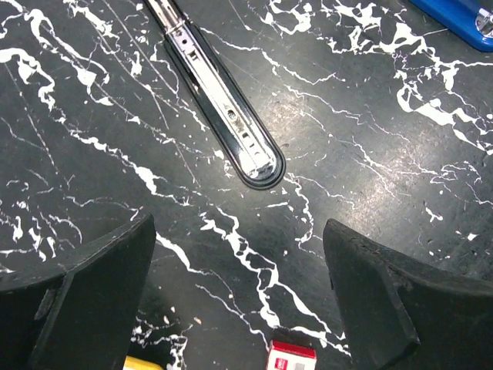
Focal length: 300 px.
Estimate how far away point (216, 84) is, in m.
0.24
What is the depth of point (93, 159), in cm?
27.5
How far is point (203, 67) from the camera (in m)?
0.24
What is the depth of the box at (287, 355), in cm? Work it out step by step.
Actual size ≈ 3.8 cm
Edge pixels: (269, 355), (315, 355)
Size in the image = 315 - 269 = 46 px
Distance = focal length * actual size / size in the image = 300 * 3.8 / 46 = 24.8 cm
